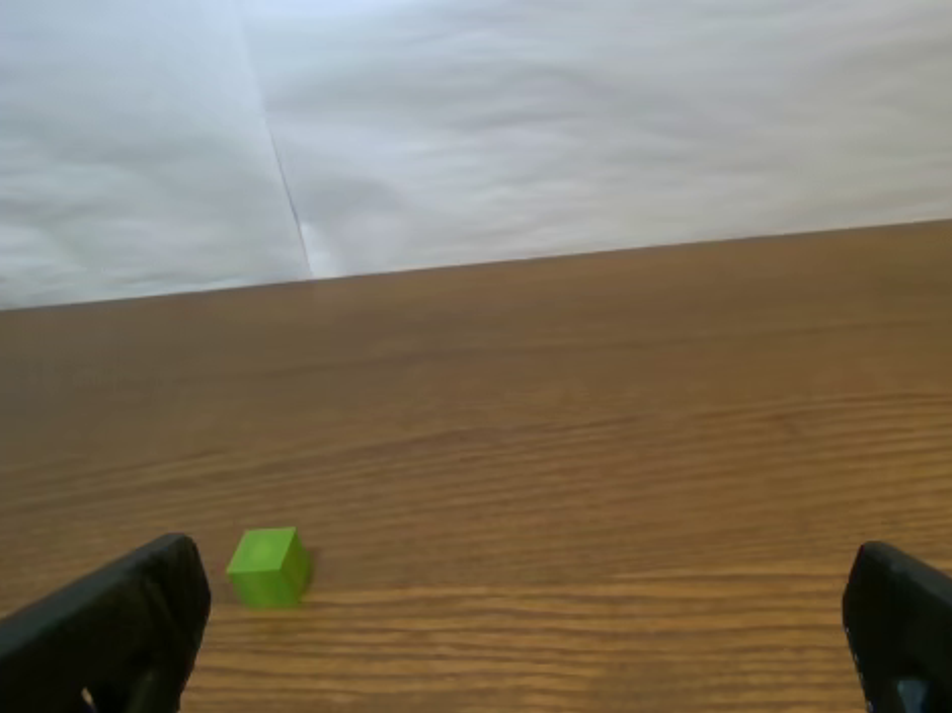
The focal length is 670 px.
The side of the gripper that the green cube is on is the left.
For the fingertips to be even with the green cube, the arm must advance 156 millimeters.
